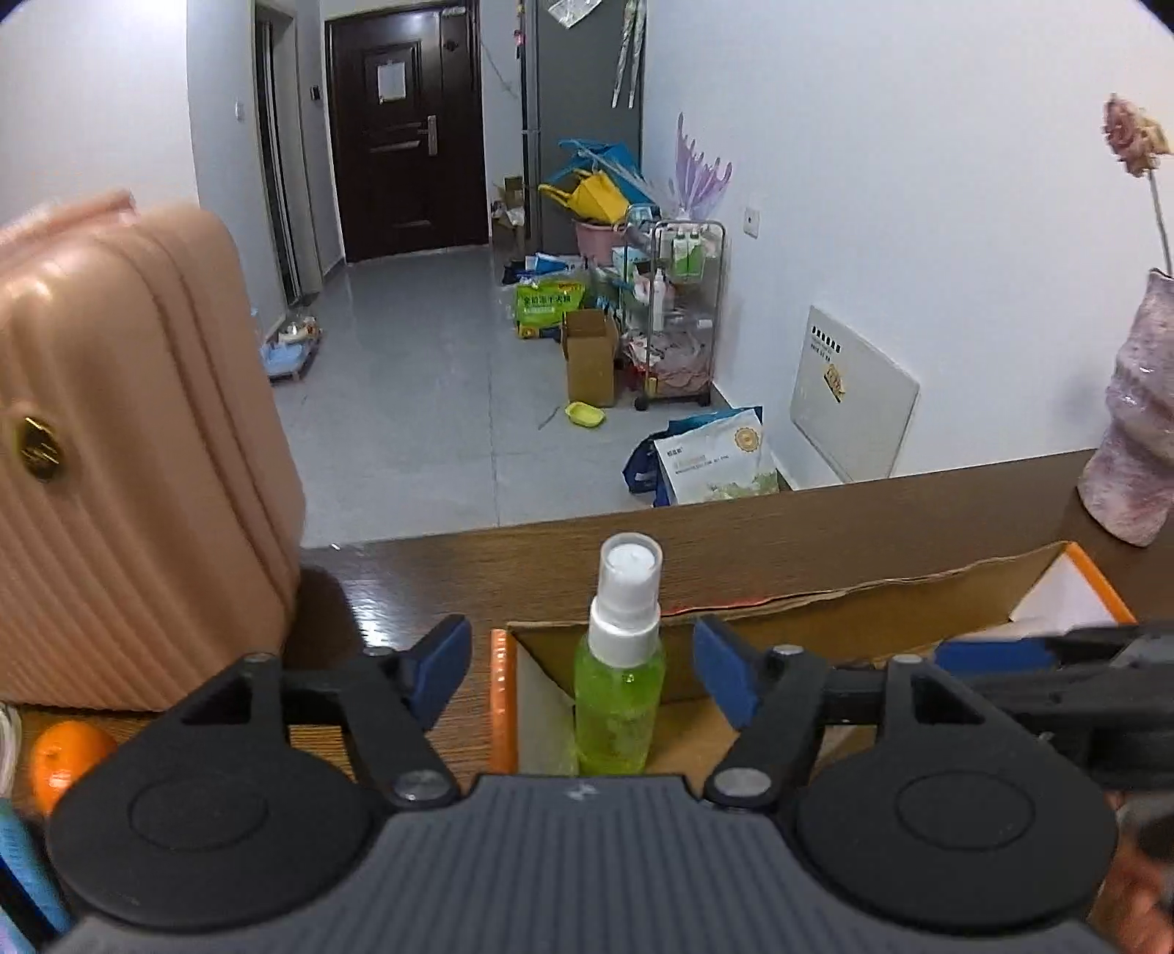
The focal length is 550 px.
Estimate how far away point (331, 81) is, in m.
2.89
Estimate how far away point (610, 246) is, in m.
2.08
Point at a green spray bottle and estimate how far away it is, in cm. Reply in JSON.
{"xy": [621, 654], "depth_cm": 16.2}
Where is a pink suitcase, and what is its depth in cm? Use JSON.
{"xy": [152, 505], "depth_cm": 14.8}
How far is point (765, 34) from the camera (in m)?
1.06
